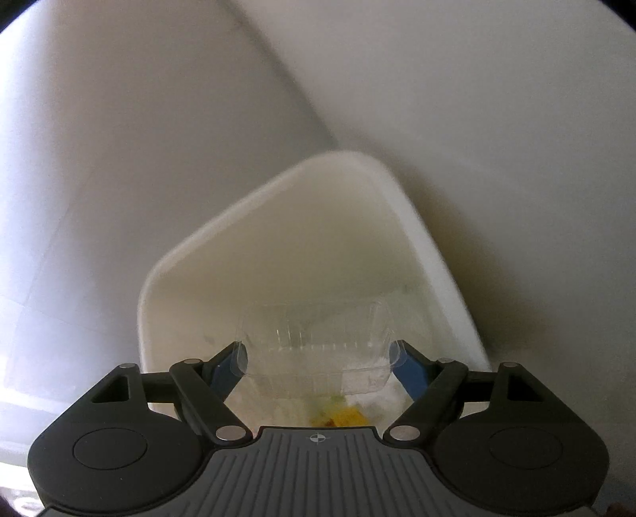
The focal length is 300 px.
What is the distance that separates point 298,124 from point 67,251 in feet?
1.001

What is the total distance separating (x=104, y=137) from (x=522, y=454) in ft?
1.113

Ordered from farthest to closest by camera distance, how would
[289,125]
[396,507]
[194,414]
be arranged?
[289,125] > [194,414] > [396,507]

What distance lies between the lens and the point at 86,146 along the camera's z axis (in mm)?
201

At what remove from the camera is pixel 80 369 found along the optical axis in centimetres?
36.9

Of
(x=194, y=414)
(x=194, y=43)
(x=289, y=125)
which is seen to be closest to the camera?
(x=194, y=414)

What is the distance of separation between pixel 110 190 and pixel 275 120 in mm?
186

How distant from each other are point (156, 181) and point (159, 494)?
0.957ft

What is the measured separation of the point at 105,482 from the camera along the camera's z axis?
0.034 meters

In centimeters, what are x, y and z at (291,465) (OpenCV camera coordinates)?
(-0.5, 3.6, 4.8)

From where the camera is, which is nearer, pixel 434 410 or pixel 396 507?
pixel 396 507

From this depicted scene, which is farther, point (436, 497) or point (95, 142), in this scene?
point (95, 142)

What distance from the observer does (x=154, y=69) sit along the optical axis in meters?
0.178

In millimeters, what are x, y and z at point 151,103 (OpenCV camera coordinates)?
(-151, -157, 201)

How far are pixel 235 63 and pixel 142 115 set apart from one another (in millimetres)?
97

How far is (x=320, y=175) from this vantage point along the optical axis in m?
0.201

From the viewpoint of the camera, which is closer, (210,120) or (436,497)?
(436,497)

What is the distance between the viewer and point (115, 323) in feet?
1.140

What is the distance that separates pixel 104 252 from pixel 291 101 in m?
0.272

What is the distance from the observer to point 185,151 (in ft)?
0.807

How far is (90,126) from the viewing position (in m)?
0.188

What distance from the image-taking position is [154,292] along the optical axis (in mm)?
227

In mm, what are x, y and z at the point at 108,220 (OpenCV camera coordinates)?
(-235, -64, 264)
